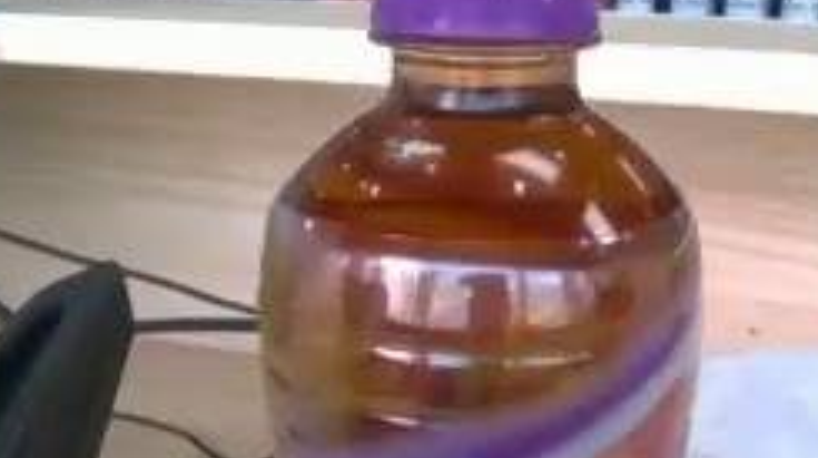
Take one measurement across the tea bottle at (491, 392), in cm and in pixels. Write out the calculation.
Physical span ≈ 5.4 cm
Endpoints: (265, 392), (696, 392)
Apparent span = 696 - 265 = 431 px
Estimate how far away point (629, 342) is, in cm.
12.4
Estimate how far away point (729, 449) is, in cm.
23.0
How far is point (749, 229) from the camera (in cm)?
46.4
